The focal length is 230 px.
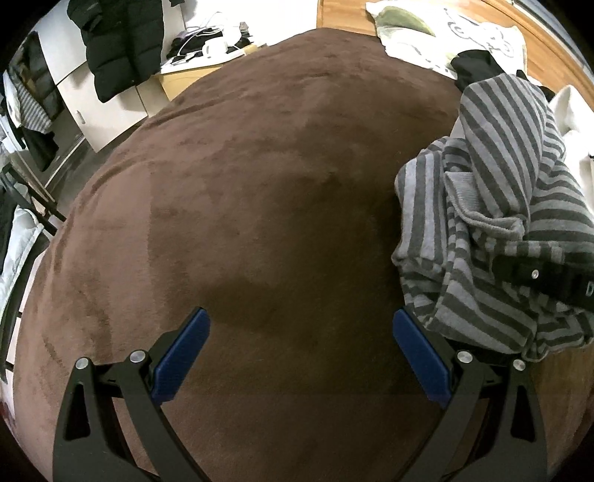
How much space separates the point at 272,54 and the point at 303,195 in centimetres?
44.1

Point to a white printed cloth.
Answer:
[445, 33]

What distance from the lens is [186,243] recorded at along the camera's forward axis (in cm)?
16.8

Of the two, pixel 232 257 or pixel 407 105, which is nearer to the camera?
pixel 232 257

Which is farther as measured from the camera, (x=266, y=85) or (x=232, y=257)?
(x=266, y=85)

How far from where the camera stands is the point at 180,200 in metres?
0.187

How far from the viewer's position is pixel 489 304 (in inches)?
5.26

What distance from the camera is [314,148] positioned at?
22.2 centimetres

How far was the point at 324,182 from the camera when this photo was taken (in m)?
0.201

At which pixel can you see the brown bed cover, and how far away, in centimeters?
[260,185], 19.7 centimeters

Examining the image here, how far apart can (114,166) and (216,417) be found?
300 millimetres

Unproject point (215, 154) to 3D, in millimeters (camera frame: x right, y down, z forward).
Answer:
(-88, -97, 216)

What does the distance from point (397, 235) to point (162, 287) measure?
193 mm

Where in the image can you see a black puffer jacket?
[118,44]

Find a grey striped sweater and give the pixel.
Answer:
(493, 237)

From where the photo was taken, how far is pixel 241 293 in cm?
15.3

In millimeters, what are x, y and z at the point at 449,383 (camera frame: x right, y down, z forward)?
(51, 47, 55)

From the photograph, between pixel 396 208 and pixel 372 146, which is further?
pixel 372 146

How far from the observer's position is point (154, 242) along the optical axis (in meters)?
0.167

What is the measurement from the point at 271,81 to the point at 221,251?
1.022ft

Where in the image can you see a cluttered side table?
(208, 44)

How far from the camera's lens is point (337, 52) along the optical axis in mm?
408

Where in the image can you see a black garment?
(478,66)
